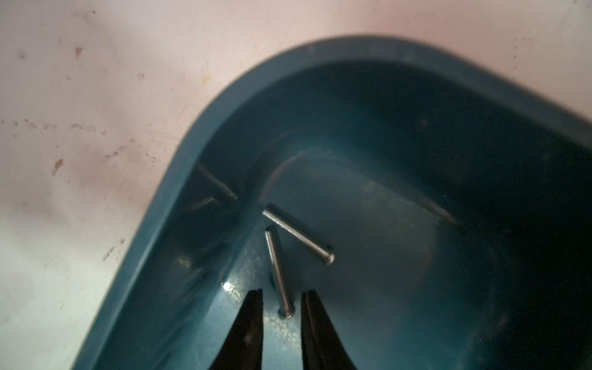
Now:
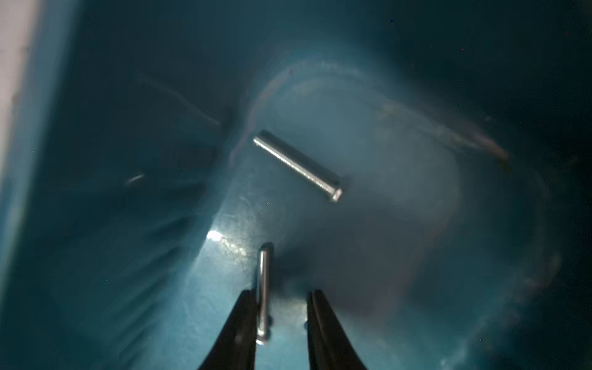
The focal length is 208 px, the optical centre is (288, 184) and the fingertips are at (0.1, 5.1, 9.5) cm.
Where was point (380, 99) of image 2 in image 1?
[363, 178]
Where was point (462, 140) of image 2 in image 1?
[427, 210]
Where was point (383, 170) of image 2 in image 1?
[368, 235]
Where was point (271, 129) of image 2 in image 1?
[277, 202]
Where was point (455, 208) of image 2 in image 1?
[428, 263]
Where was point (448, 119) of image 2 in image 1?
[414, 195]
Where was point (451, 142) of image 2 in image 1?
[419, 212]
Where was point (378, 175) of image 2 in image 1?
[364, 239]
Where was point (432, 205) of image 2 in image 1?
[409, 261]
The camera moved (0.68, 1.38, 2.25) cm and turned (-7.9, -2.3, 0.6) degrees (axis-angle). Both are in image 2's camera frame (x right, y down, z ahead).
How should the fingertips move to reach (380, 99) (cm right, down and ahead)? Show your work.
In image 1: (363, 178)
Lens distortion: small, but non-square pixels can throw off triangulation
Depth: about 8.3 cm
Right of the camera: about 3.7 cm
Down from the camera: about -3.2 cm
From the fingertips = (right, down, depth) - fingertips = (3.7, -3.2, 8.3) - (0.1, 5.1, 9.5) = (3.6, -8.3, -1.2) cm
Between the fingers? no
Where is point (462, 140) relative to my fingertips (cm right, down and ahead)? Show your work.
In image 1: (427, 210)
Lens distortion: small, but non-square pixels can throw off triangulation
Depth: about 8.3 cm
Right of the camera = (x - centre x) * depth / focal length = (462 - 288) * 8.3 / 208 = 6.9 cm
Down from the camera = (y - centre y) * depth / focal length = (140 - 184) * 8.3 / 208 = -1.8 cm
From the fingertips = (right, down, depth) - fingertips = (6.9, -1.8, 8.3) - (0.1, 5.1, 9.5) = (6.8, -6.9, -1.2) cm
Between the fingers? no
